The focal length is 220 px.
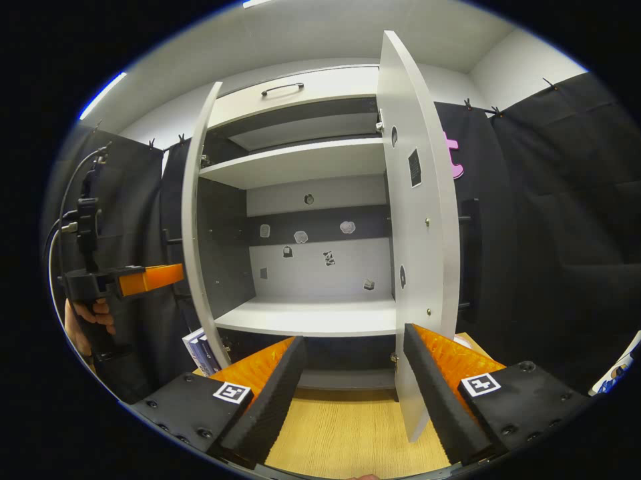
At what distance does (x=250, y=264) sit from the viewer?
76.7 cm

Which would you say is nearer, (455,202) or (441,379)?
(441,379)

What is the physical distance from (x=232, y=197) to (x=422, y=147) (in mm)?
642

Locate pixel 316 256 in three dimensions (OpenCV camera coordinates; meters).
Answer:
(-0.015, 0.062, 0.718)

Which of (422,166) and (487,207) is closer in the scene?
(422,166)

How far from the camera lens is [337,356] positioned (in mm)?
619

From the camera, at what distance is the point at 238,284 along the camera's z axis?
68.1cm

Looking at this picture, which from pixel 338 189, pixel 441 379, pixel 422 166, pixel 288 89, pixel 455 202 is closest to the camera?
pixel 441 379

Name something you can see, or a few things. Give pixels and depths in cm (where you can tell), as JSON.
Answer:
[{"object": "wooden floor", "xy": [351, 427]}, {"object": "dark handle", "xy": [282, 88]}, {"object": "white shoe cabinet", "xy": [311, 317], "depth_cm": 54.9}, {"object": "small box", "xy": [199, 350], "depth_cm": 51.2}]

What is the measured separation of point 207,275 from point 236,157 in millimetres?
444

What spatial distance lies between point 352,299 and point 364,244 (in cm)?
20.8

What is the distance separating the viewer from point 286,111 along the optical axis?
18.19 inches

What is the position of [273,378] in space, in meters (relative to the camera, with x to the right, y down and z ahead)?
(-0.028, 0.080, 0.087)

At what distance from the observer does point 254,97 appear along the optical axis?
0.447 m

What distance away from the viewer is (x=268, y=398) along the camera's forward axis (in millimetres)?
68

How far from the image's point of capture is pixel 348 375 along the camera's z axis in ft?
1.676

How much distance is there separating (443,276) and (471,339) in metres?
0.930

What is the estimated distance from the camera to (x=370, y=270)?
0.682 metres
